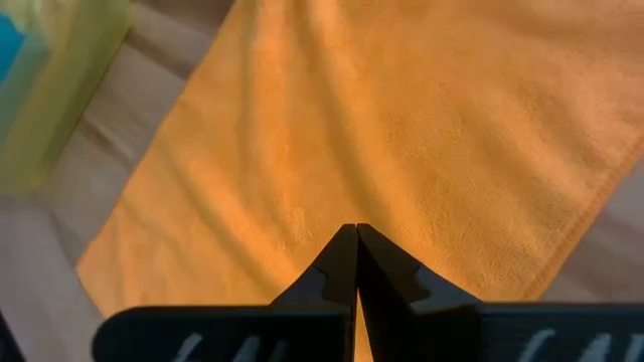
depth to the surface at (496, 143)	17.6cm
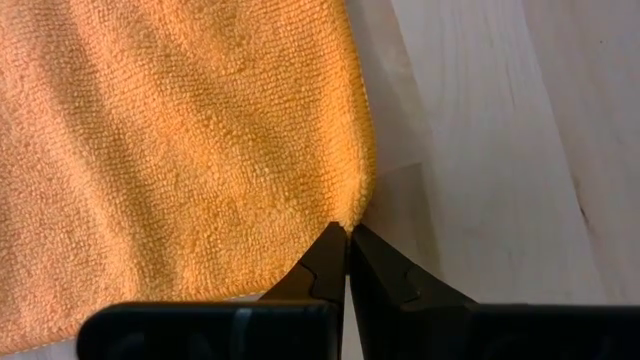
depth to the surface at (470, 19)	11.4cm
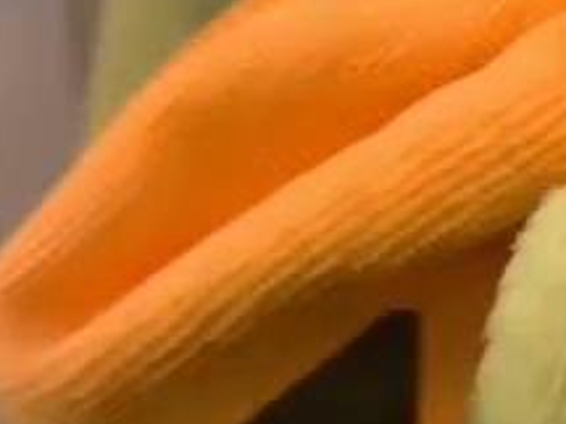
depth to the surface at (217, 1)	20.1cm
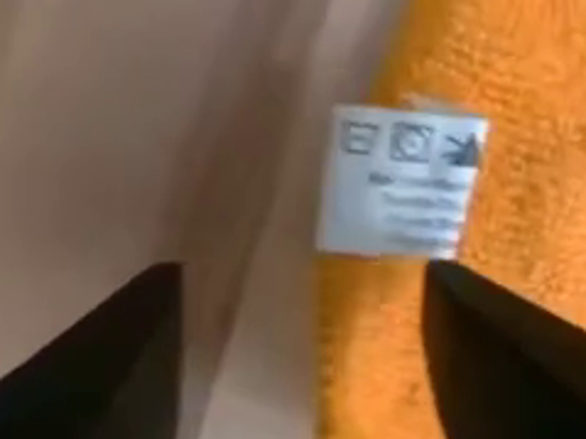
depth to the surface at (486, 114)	11.4cm
